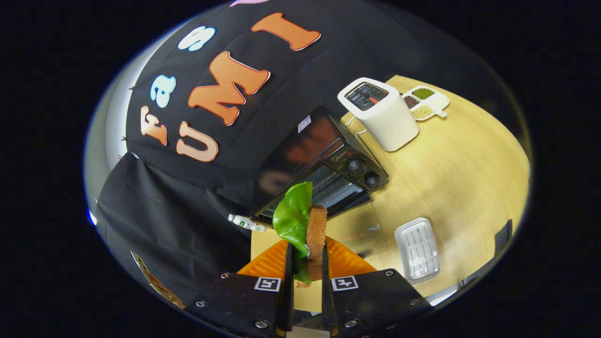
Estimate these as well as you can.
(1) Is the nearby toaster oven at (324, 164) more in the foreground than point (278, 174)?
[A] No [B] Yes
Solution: [B] Yes
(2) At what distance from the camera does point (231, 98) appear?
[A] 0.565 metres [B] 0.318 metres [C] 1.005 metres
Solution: [A] 0.565 metres
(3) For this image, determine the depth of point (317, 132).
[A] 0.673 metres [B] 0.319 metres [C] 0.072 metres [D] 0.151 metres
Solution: [B] 0.319 metres
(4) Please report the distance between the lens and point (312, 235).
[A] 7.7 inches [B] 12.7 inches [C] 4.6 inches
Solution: [C] 4.6 inches
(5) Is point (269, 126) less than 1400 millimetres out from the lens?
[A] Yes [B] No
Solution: [A] Yes
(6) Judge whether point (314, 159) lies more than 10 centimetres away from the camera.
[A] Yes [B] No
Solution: [A] Yes
